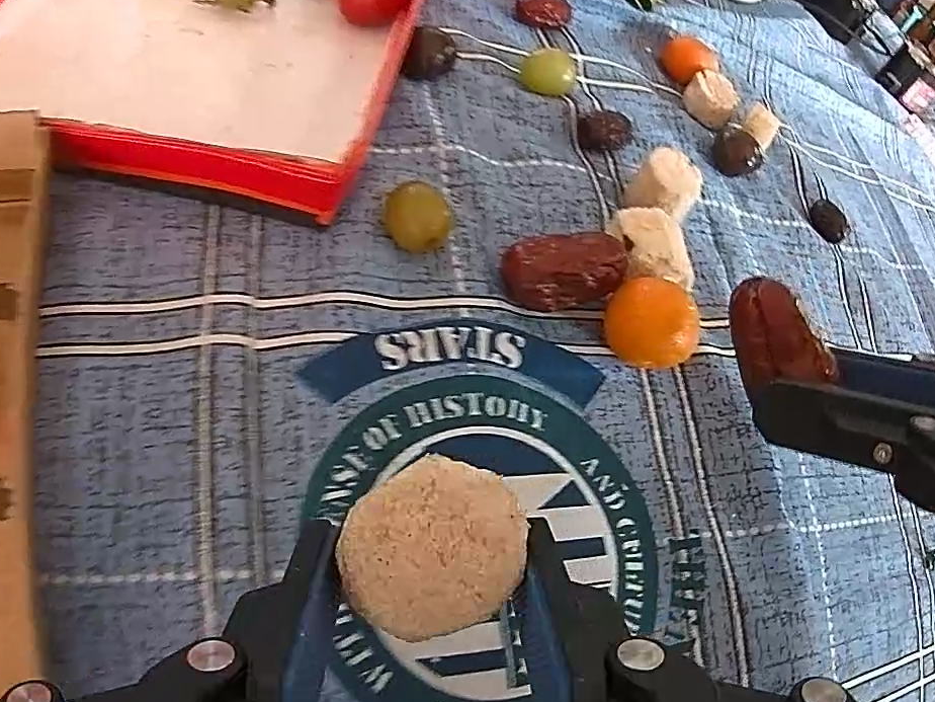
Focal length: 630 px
A scan reads the image's pixels row by row starting from the top. Which does it reach first, the red date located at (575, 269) or the green grape located at (546, 73)?
the green grape
If the robot was trying to centre the red tray located at (293, 183), did its aim overshoot to the right?
yes
If I add a logo on one half, which half keeps it off the part of the red tray located at (293, 183), left or right?
right
